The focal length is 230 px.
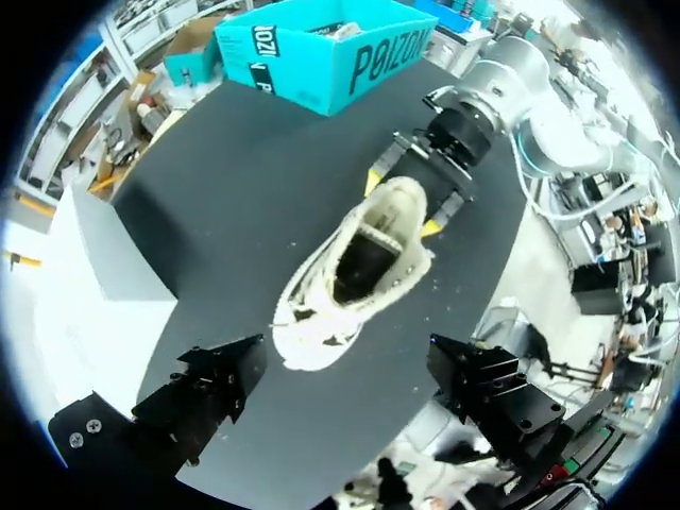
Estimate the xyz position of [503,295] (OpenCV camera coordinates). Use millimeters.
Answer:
(944, 209, 1109)

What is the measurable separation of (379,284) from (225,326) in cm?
20.5

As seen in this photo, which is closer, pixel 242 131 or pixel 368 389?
pixel 368 389

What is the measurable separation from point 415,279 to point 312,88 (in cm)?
31.6

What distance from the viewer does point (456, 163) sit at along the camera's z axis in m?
0.237

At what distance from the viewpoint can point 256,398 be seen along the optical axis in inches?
9.69

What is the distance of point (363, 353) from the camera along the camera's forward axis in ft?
0.895

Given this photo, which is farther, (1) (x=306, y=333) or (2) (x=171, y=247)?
(2) (x=171, y=247)

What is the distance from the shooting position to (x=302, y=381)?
0.258 metres

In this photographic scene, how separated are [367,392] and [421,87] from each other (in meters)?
0.588

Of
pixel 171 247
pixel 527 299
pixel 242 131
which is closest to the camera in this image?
pixel 171 247

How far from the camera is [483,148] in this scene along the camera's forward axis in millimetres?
180

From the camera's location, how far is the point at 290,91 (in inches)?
11.69

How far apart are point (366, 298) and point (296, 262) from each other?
0.379 ft

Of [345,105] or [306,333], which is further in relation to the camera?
[345,105]

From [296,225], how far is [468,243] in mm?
257

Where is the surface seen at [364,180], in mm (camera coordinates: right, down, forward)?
(27, -117, 310)

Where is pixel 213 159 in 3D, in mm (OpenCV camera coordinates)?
(-216, -164, 290)

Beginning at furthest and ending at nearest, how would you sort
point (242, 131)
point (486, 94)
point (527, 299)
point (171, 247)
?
1. point (527, 299)
2. point (242, 131)
3. point (171, 247)
4. point (486, 94)

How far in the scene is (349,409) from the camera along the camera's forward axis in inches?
10.18

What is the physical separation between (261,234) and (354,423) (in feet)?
0.955

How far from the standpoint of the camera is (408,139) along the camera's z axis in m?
0.253

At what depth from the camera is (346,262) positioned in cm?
22.5
